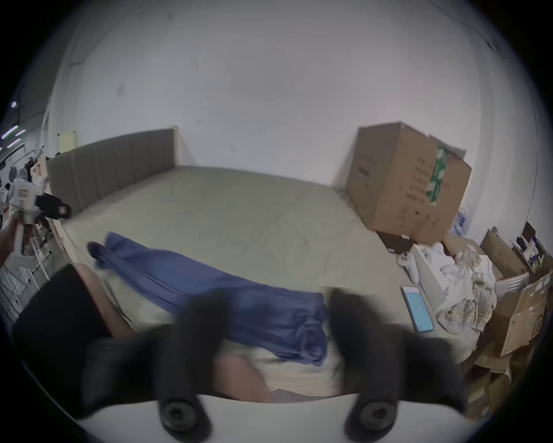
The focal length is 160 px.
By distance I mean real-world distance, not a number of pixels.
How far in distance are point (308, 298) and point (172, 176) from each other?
3.858ft

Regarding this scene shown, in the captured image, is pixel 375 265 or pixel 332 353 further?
pixel 375 265

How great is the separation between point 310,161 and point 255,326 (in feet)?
3.782

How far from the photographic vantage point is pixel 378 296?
1.182ft

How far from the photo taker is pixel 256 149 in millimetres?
1185

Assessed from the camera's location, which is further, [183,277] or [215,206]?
[215,206]

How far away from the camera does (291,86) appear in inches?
35.82

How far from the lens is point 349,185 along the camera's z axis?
1105 mm

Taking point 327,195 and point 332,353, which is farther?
point 327,195

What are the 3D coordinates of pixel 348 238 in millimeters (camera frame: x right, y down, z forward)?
(282, 64, 595)

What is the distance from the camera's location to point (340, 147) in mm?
1077

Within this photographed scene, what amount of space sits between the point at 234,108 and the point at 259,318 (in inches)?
52.76

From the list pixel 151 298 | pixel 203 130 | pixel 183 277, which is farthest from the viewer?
pixel 203 130

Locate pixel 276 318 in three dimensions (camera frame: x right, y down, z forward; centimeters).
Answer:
(0.0, 17.9, 27.0)

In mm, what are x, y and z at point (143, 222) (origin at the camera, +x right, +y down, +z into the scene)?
(-513, 3, 497)

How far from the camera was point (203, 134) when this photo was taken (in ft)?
3.860

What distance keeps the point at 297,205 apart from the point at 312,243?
0.304 meters

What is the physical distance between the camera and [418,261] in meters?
0.427

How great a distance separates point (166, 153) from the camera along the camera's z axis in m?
1.115

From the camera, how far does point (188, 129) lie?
1163mm

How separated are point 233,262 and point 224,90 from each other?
1.301 meters

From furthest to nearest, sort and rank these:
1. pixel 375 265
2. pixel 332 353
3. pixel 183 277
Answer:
pixel 375 265
pixel 183 277
pixel 332 353

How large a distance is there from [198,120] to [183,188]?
0.749 metres
